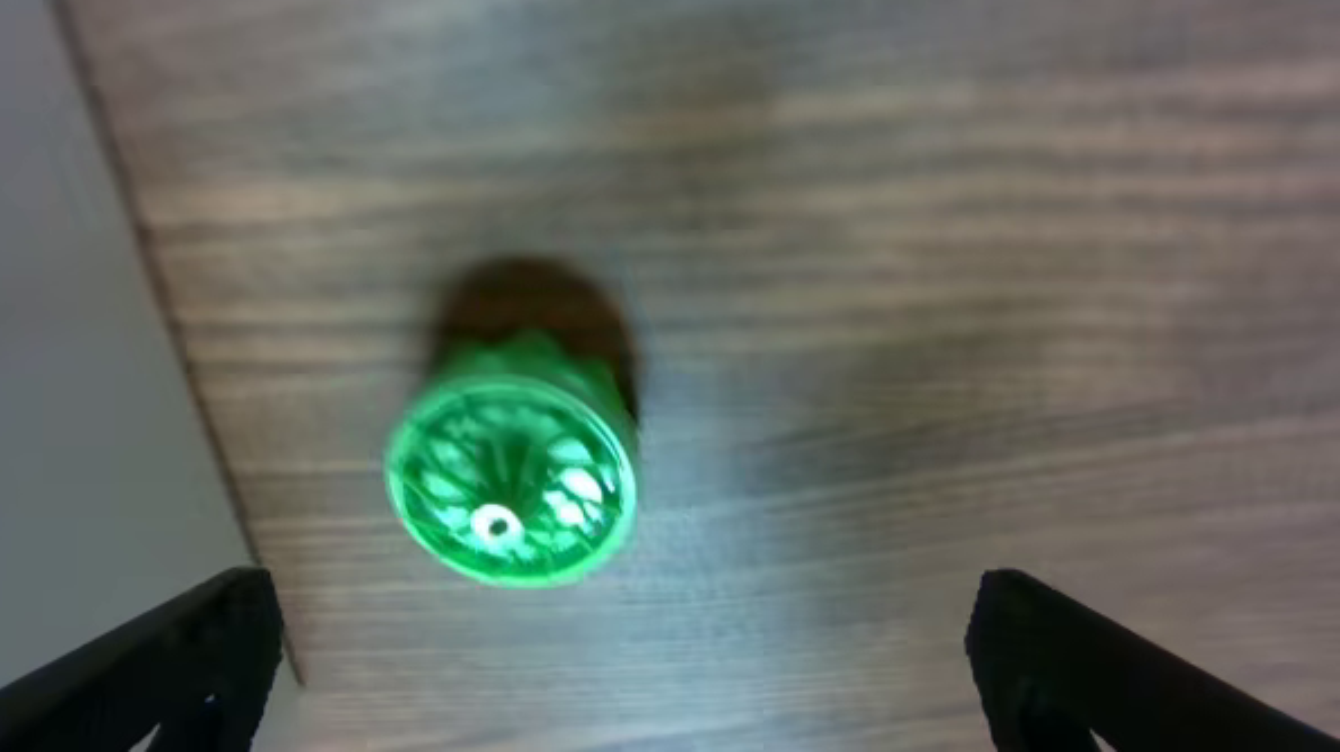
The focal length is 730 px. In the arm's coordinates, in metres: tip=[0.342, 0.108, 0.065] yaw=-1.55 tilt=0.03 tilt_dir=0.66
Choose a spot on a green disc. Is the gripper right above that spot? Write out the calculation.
Green disc: pixel (512, 462)
Going straight down, the gripper lands at: (617, 418)
Gap right in the image: about -0.020 m
Gap up in the image: about -0.009 m
Image right, in the arm's axes = (cos(yaw), sin(yaw)) = (cos(-1.55), sin(-1.55)) = (0.021, -1.000)
Image up, in the arm's axes = (-sin(yaw), cos(yaw)) = (1.000, 0.021)
Move = gap right * image right + gap up * image up = -0.020 * (0.021, -1.000) + (-0.009) * (1.000, 0.021) = (-0.009, 0.020) m
Goal = tip + move = (0.342, 0.108) + (-0.009, 0.020) = (0.333, 0.128) m
Distance to move = sqrt((-0.009)^2 + 0.020^2) = 0.022 m
Lined up (within 0.02 m)? 0.022 >= 0.02, so no
